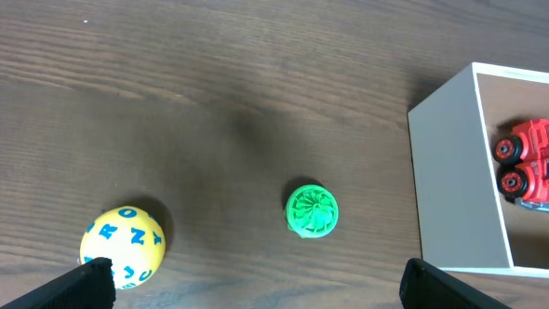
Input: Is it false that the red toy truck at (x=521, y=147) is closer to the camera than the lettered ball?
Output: yes
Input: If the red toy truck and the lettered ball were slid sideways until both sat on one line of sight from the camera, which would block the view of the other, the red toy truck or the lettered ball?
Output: the lettered ball
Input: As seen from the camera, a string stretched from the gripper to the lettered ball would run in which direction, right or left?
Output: left
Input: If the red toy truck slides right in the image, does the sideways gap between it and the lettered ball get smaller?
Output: no
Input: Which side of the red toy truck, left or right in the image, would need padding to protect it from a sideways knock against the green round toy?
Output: left
